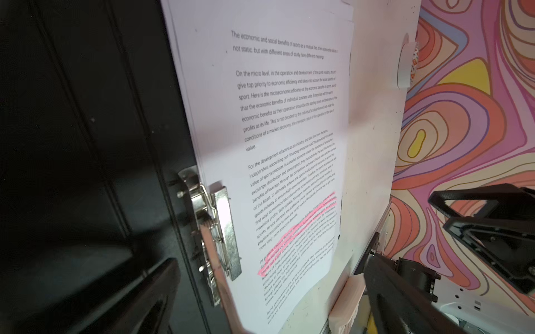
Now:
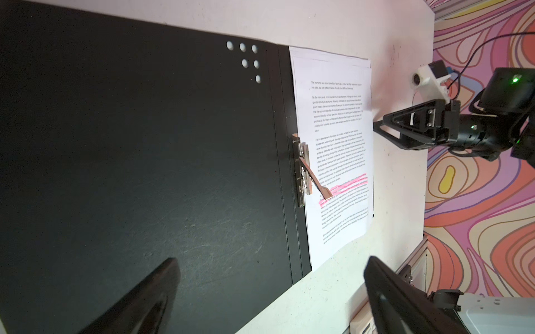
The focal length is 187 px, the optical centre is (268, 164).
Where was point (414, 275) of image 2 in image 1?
[380, 239]
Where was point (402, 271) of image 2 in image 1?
[372, 240]
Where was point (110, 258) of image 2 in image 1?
out of view
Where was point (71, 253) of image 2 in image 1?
out of view
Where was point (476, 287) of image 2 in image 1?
[428, 240]
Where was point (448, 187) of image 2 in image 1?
[417, 151]
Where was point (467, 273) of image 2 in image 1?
[422, 228]
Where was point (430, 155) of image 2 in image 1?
[404, 117]
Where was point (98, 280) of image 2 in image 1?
out of view
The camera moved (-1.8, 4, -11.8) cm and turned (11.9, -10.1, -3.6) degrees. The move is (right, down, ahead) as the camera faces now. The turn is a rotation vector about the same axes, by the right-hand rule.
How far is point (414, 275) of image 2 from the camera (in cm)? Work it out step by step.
In image 1: (380, 239)
Lens distortion: small, but non-square pixels can throw off triangulation
Depth ≈ 62.6 cm
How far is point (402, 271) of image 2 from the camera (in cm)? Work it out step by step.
In image 1: (372, 240)
Lens distortion: small, but non-square pixels can throw off triangulation
Depth ≈ 55.2 cm
